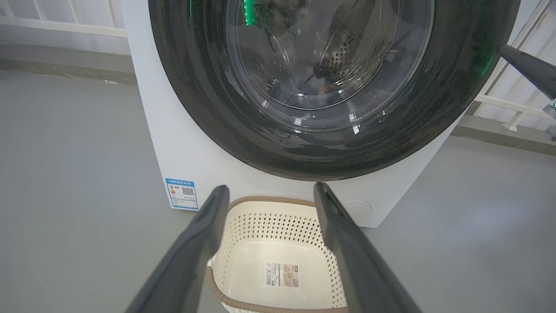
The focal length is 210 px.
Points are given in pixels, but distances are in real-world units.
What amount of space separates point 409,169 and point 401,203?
0.311 meters

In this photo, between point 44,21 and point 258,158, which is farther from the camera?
point 44,21

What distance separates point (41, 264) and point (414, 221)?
927 mm

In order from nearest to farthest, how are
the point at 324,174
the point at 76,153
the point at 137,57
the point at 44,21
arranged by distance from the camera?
the point at 137,57 → the point at 324,174 → the point at 76,153 → the point at 44,21

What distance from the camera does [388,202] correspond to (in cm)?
51.6

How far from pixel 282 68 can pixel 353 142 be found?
0.175 meters

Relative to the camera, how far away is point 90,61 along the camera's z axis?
3.230ft

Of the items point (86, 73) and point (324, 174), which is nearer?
point (324, 174)

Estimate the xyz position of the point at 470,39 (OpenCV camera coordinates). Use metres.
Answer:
(0.248, -0.145, 0.261)

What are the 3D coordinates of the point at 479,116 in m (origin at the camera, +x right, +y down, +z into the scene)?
(1.281, -0.225, 1.303)

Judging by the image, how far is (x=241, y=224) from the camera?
0.489m

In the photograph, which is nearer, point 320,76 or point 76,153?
point 320,76

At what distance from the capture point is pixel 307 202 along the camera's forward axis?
19.10 inches

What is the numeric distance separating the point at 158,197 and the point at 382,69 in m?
0.598

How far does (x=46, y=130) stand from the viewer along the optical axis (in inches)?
27.19

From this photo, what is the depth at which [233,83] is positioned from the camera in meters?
0.334

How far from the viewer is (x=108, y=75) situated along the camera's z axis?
3.147 ft

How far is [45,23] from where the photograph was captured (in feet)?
2.954

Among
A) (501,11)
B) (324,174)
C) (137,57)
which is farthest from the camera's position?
(324,174)

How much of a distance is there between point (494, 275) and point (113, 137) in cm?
121.1

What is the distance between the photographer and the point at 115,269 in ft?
1.387

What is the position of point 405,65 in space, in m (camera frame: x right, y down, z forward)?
(0.193, -0.131, 0.317)

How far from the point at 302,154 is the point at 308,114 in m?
0.074
